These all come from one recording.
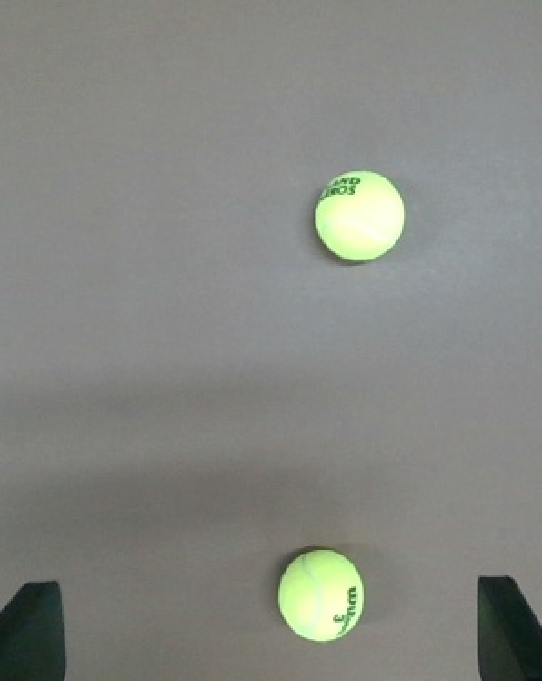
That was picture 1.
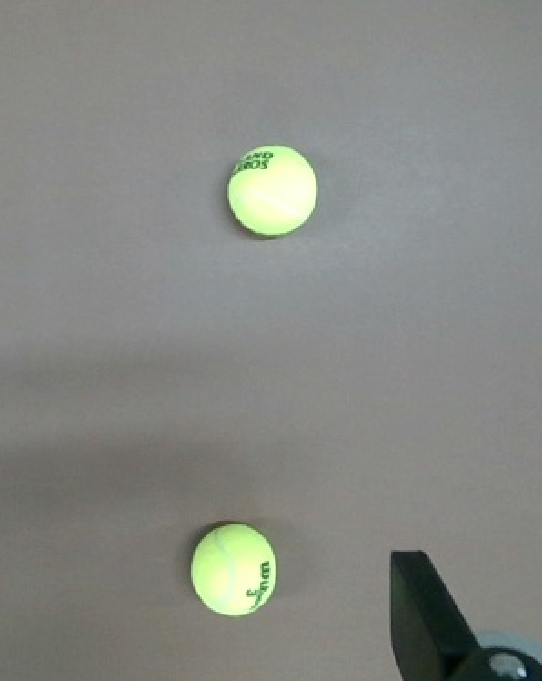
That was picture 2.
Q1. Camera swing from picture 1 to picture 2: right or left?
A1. right

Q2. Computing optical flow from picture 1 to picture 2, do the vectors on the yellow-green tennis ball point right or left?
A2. left

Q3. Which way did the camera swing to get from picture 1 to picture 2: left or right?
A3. right

